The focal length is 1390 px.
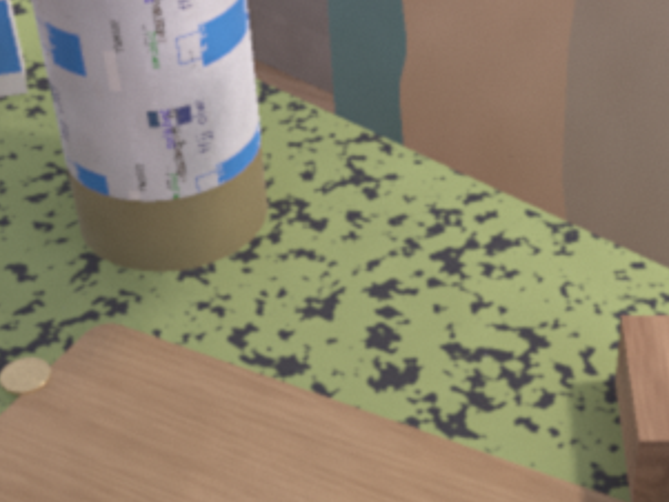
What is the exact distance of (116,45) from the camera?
1.866 feet

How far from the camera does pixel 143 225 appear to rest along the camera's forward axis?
62.5 cm

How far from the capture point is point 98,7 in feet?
1.833

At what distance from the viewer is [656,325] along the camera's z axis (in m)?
0.541

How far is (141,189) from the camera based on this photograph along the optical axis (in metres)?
0.613
